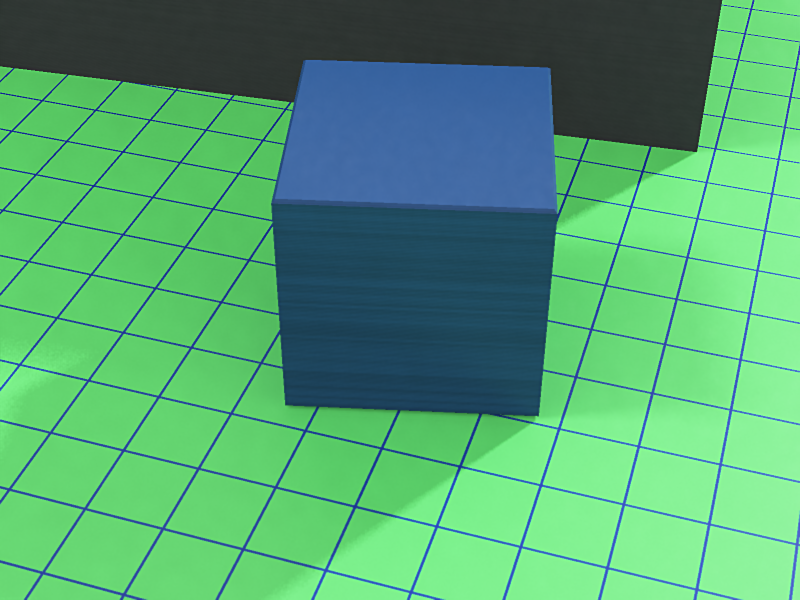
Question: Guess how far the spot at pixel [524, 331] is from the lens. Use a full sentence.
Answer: The distance between the lens and the spot at pixel [524, 331] is 32.2 cm.

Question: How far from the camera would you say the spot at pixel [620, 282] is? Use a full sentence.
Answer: The camera sees the spot at pixel [620, 282] at a depth of 38.1 cm.

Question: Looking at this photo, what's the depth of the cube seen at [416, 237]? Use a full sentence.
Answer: The depth of the cube seen at [416, 237] is 30.6 cm.

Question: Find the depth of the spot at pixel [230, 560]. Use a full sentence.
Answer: The z-distance from the camera to the spot at pixel [230, 560] is 30.5 cm.

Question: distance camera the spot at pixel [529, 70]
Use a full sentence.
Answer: From the viewpoint of this photo, the spot at pixel [529, 70] is 34.6 cm away.

